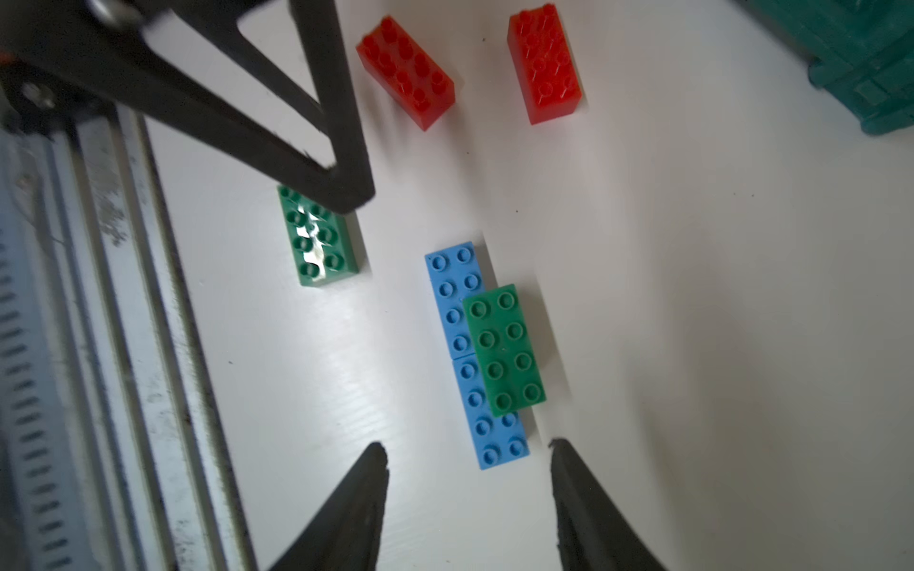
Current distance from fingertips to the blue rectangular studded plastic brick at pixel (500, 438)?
Close to 10.5 cm.
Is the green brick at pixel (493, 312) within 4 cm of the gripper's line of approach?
Yes.
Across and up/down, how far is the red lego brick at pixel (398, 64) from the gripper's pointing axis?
Move the gripper 4.0 cm left and 11.1 cm up.
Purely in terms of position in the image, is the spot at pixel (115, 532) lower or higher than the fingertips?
The spot at pixel (115, 532) is lower in the image.
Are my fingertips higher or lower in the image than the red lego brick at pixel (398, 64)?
In the image, the fingertips appear lower than the red lego brick at pixel (398, 64).
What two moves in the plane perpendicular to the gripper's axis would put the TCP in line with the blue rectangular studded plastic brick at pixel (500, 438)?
You'd move 2.2 cm right and 7.6 cm down.
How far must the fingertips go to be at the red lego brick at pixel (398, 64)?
Around 20.4 cm, I'd say.
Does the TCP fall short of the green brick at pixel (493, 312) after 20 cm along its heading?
No.
